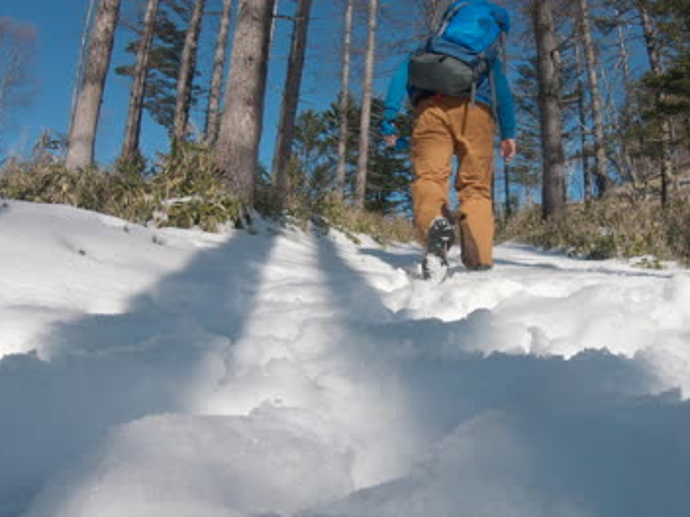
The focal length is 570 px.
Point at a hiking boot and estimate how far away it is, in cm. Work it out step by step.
Position in the image: (438, 245)
Edge pixels: (428, 277), (443, 218)
Span in the image = sqrt((443 - 428)^2 + (277 - 218)^2) = 61 px
Real span ≈ 26.9 cm
Depth = focal length * real span / span in the image = 570 * 26.9 / 61 = 251.4 cm
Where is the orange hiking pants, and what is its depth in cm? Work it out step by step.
Position in the image: (473, 171)
Edge pixels: (443, 96), (469, 267)
Span in the image = sqrt((469 - 443)^2 + (267 - 96)^2) = 173 px
Real span ≈ 83.5 cm
Depth = focal length * real span / span in the image = 570 * 83.5 / 173 = 275.1 cm
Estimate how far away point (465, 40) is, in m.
2.681
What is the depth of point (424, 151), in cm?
272.2
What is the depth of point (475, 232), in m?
2.748
